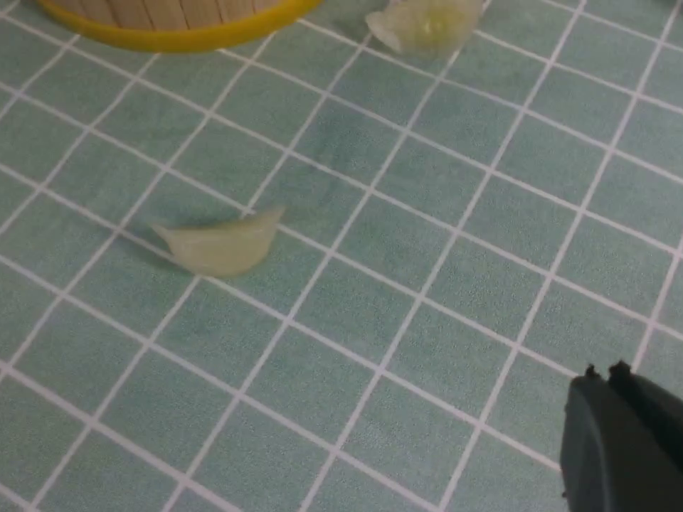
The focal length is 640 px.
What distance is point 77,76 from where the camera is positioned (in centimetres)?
36.5

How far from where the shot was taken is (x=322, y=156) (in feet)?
1.115

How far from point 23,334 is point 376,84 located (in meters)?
0.219

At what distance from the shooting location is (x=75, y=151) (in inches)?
13.50

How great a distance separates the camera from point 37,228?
1.061 feet

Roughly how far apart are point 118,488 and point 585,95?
0.303 metres

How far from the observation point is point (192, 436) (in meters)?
0.278

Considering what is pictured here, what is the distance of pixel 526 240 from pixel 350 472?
14.0 centimetres

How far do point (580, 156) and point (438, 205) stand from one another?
8.1 cm

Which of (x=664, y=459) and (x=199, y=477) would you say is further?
(x=199, y=477)

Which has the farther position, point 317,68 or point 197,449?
point 317,68

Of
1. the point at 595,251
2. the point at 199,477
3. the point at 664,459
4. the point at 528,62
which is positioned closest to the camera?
the point at 664,459

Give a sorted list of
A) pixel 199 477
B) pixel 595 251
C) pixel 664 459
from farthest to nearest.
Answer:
pixel 595 251 → pixel 199 477 → pixel 664 459

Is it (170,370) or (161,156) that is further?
(161,156)

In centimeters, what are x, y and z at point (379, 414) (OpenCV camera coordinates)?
(1.7, 6.9, 28.1)

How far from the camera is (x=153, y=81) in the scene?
0.362 metres

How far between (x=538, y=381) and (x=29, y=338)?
0.231 meters

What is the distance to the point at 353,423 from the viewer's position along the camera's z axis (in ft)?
0.915

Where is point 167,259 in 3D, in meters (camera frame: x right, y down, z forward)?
(-0.084, 0.002, 0.315)

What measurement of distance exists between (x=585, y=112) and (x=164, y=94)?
0.229 metres

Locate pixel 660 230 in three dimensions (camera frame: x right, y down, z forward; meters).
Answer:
(0.157, -0.012, 0.317)

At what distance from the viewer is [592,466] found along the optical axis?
0.086m

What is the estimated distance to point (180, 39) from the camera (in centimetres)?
36.2
